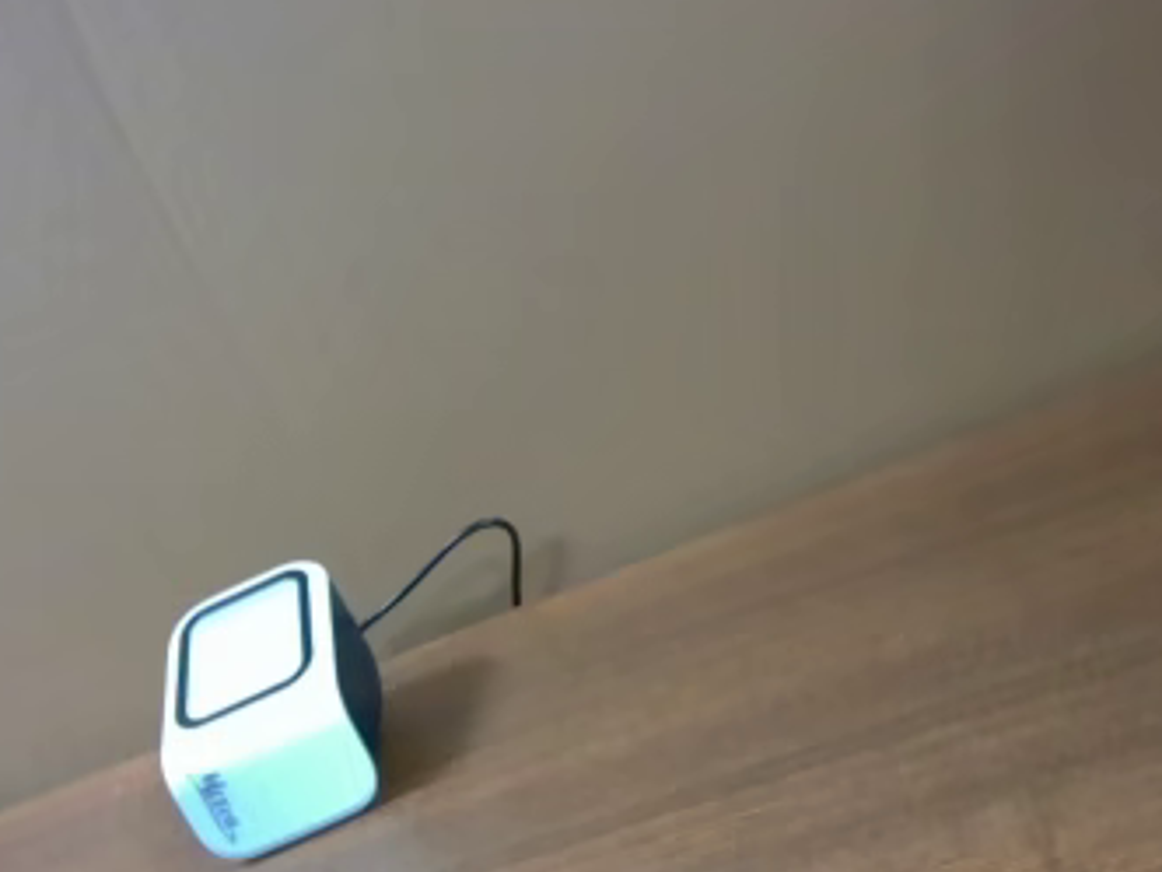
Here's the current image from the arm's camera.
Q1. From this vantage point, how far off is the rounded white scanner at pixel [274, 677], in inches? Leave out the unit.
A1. 20.5

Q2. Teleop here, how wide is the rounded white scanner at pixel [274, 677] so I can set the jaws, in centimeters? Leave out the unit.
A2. 10.0

